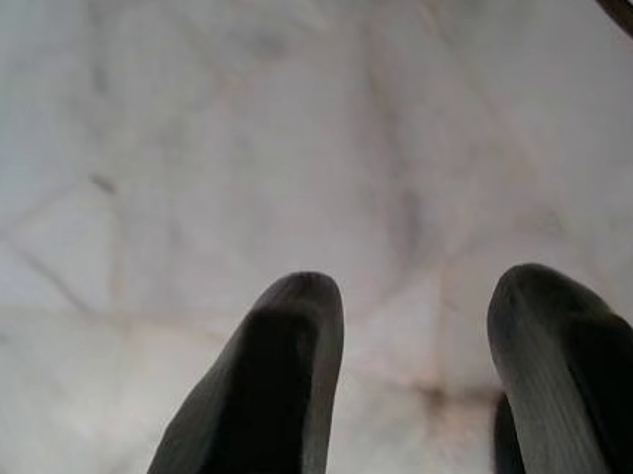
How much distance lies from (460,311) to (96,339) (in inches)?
16.68

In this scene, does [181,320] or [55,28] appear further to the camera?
[55,28]

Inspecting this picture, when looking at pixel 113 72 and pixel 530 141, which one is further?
pixel 113 72

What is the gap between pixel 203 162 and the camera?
739 mm

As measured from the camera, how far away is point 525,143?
66.4 cm

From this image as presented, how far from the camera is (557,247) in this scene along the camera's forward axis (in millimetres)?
641

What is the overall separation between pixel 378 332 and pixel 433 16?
0.37m

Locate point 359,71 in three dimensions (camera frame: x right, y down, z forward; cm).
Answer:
(5.1, -19.4, 70.8)

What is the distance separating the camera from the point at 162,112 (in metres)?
0.78

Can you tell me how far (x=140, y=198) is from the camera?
75.5 centimetres

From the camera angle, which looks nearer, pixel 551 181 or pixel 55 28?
pixel 551 181

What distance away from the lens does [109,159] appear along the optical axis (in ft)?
2.59

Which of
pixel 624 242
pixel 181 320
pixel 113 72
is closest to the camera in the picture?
pixel 624 242

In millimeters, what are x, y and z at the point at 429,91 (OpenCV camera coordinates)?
(131, -167, 691)

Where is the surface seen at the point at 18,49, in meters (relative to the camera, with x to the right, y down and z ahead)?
(-0.403, -0.256, 0.869)

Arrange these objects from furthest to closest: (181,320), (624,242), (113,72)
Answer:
(113,72) > (181,320) > (624,242)

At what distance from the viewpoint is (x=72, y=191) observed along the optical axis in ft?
2.60

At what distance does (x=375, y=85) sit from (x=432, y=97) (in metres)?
0.07

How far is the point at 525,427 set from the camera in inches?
3.32

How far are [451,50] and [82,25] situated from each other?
19.71 inches

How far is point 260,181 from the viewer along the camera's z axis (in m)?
0.71

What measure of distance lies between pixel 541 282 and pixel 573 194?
24.21 inches

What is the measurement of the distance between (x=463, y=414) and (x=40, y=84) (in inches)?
27.37
